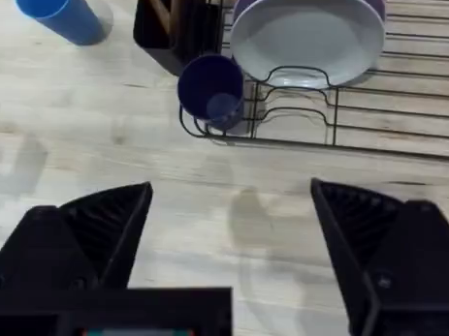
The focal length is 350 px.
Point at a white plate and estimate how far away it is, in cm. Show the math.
Location: (311, 26)
Edge pixels: (231, 37), (384, 37)
Span in the image = 384 − 231 = 153 px
True span ≈ 17.2 cm
Distance = focal length × true span ÷ span in the image = 350 × 17.2 ÷ 153 = 39.3 cm
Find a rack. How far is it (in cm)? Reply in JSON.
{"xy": [430, 107], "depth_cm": 47.8}
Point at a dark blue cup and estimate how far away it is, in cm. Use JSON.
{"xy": [209, 87], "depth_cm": 46.4}
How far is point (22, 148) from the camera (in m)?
0.536
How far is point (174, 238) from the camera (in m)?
0.496
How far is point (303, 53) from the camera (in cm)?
45.5
